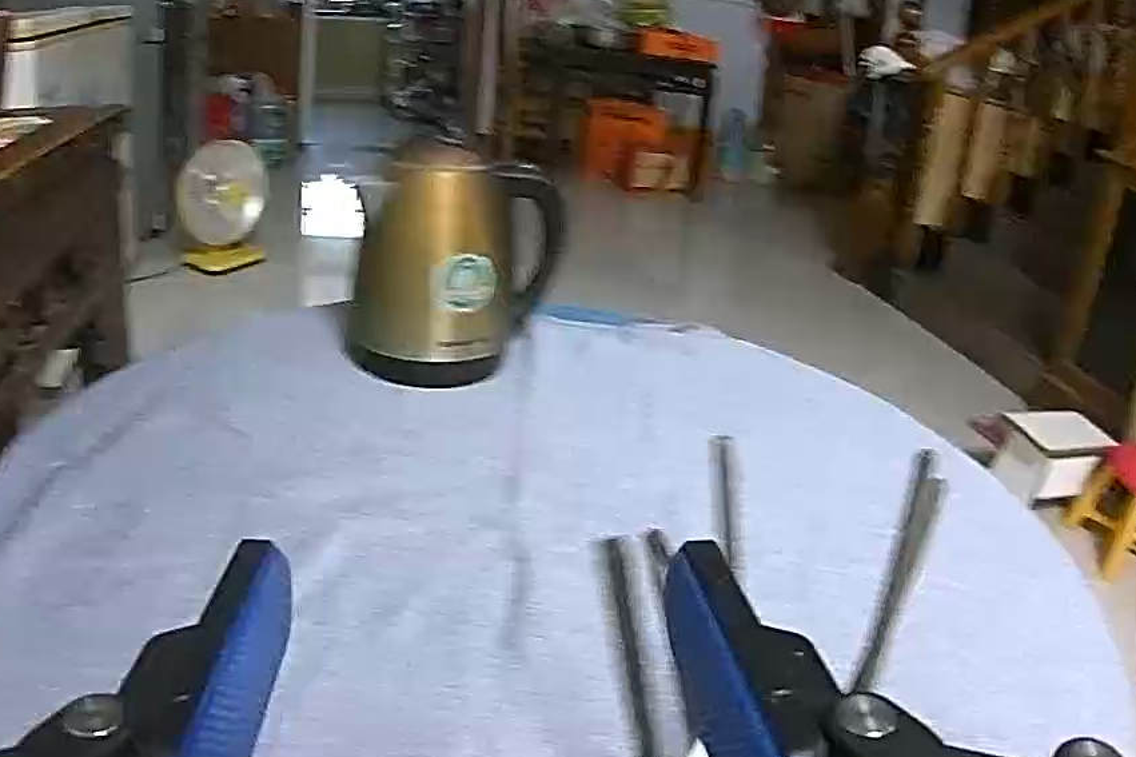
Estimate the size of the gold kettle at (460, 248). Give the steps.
Actual span: about 21.0 cm
Endpoints: (419, 385), (487, 160)
Apparent span = sqrt((487 - 419)^2 + (385 - 160)^2) = 235 px
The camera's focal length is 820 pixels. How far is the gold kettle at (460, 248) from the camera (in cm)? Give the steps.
Depth = focal length * actual span / apparent span = 820 * 21.0 / 235 = 73.3 cm
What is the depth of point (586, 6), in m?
4.498
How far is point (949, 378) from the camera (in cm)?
239.4
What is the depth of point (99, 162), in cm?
85.1
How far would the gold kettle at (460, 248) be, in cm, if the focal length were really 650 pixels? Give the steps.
Depth = focal length * actual span / apparent span = 650 * 21.0 / 235 = 58.1 cm
